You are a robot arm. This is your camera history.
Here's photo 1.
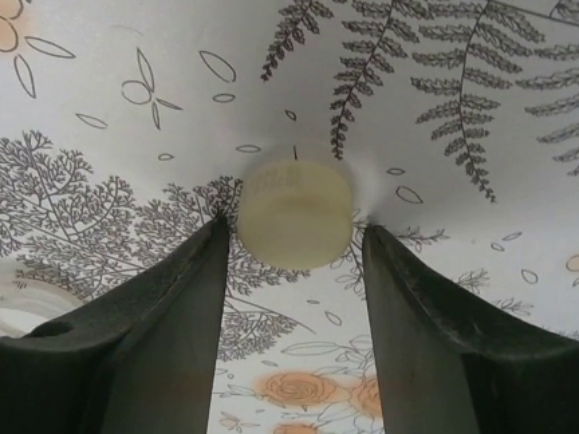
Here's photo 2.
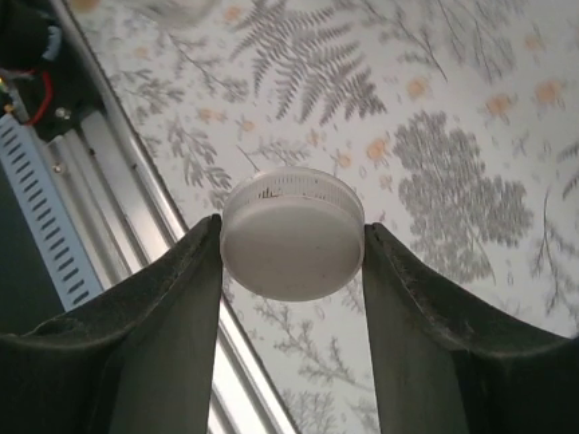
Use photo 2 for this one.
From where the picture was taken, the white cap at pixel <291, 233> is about 14 cm away.
